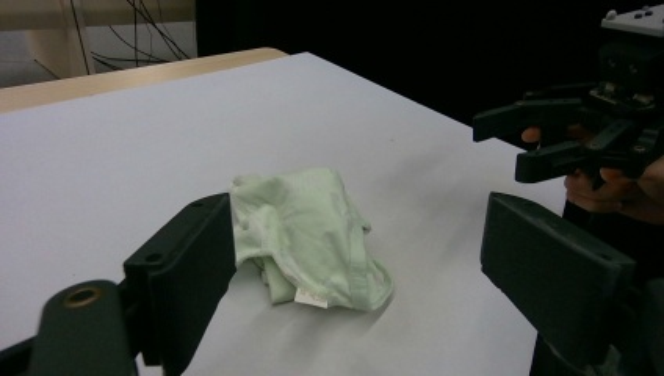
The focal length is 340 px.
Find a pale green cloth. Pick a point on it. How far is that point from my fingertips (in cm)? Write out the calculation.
Where the fingertips would meet: pixel (361, 210), depth ≈ 11.4 cm
Pale green cloth: pixel (301, 229), depth ≈ 25.0 cm
Forward = object depth − fingertip depth = 25.0 − 11.4 = 13.6 cm
Right of the fingertips ≈ -3.2 cm
Down from the fingertips ≈ 2.3 cm
Distance = √(forward² + right² + down²) = √(13.6² + (-3.2)² + 2.3²) = 14.2 cm
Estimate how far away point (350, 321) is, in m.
0.25
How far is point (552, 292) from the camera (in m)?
0.07
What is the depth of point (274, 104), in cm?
48.3
